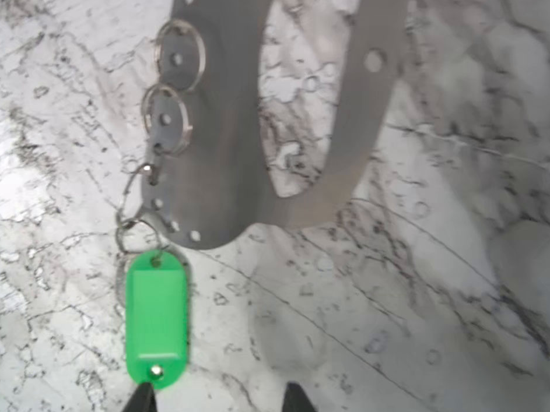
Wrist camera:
- 0.96 centimeters wide hole, the green key tag located at (154, 279) pass or not
Yes or no?
- No
- How far is the green key tag located at (154, 279) from me, looking through this camera?
- 14.2 centimeters
- I'm curious how long the green key tag located at (154, 279) is.
- 4.8 centimeters
